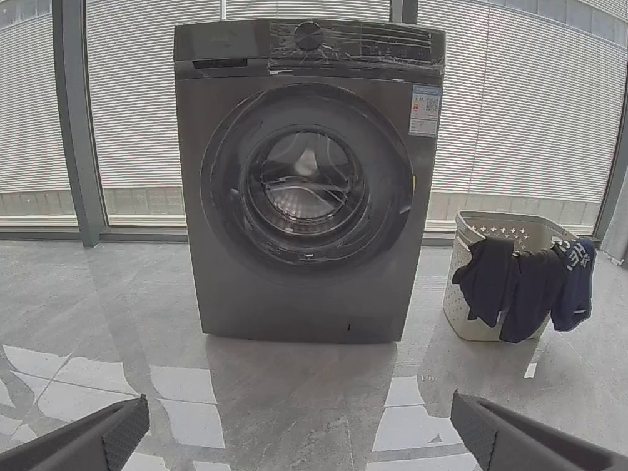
The washing machine seen at (308, 127) less wide than 300 mm? -> no
